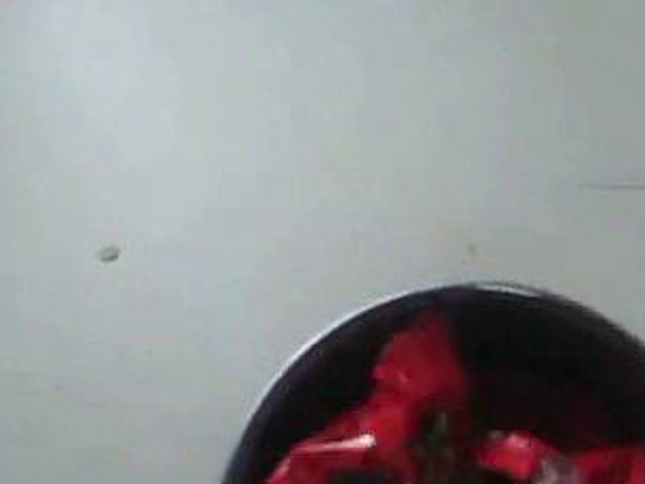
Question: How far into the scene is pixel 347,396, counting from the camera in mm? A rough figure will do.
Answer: 153 mm

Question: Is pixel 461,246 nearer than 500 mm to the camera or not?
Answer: yep

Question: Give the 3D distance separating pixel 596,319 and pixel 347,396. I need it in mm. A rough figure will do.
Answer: 38 mm

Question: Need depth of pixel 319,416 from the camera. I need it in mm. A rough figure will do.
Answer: 150 mm

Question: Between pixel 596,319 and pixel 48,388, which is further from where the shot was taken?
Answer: pixel 48,388

